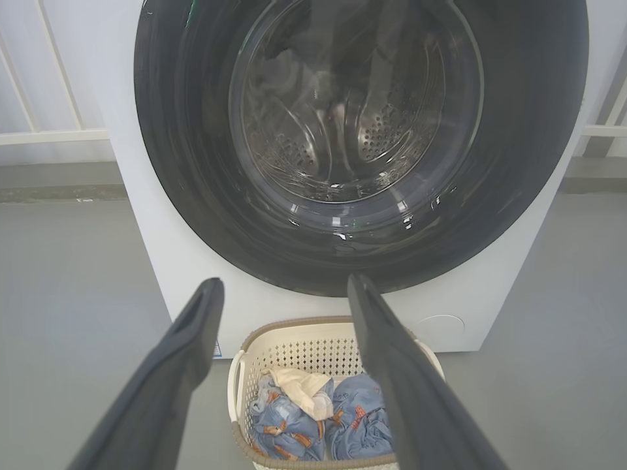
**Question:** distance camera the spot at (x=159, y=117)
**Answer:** 33.5 centimetres

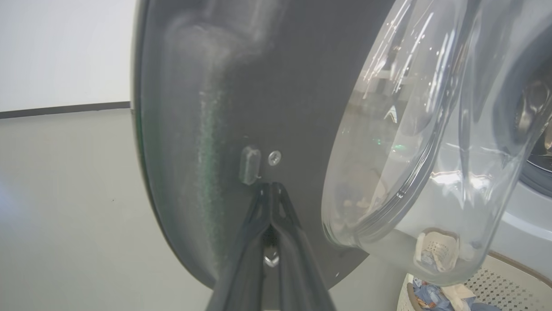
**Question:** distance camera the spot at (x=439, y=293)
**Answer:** 44.2 centimetres

